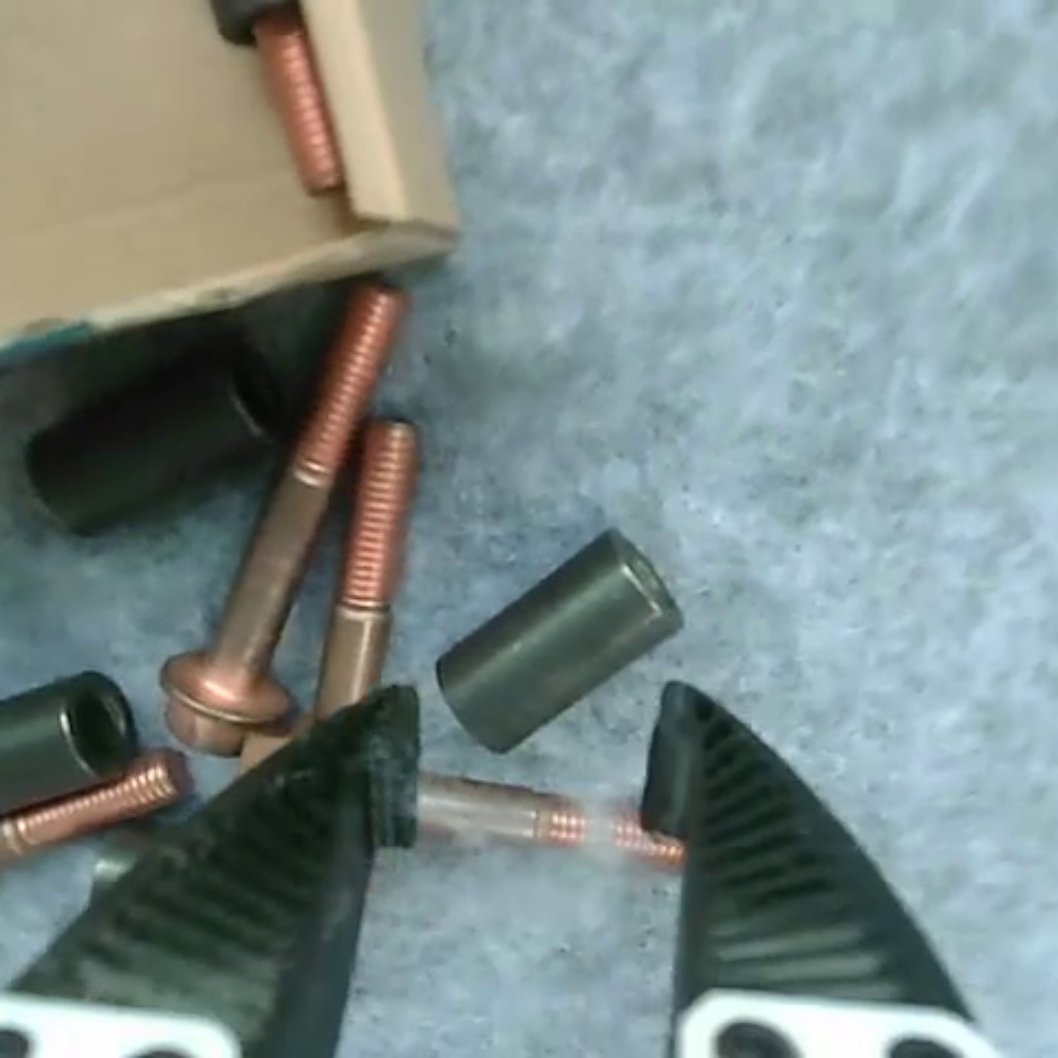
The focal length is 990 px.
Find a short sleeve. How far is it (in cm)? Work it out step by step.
Position in the image: (556, 640)
Opposite edges: (455, 712), (655, 571)
Apparent size = sqrt((655 - 455)^2 + (712 - 571)^2) = 245 px
Actual size: about 3.7 cm
Distance = focal length * actual size / apparent size = 990 * 3.7 / 245 = 15.0 cm
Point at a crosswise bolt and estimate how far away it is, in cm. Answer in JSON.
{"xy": [527, 823], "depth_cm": 16.2}
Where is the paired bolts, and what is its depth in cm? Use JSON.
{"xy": [294, 519], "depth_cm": 15.0}
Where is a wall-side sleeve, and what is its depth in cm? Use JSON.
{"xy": [148, 452], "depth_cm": 14.2}
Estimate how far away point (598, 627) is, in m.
0.144
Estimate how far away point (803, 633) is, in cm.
15.3
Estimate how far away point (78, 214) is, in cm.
14.7
